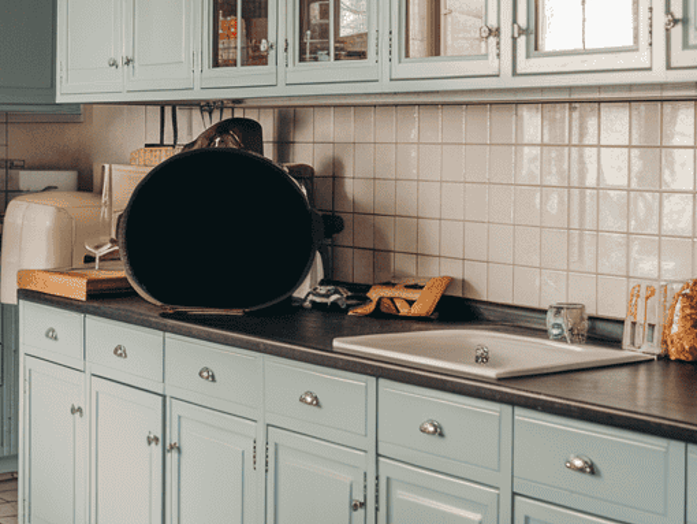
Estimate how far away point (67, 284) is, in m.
3.715
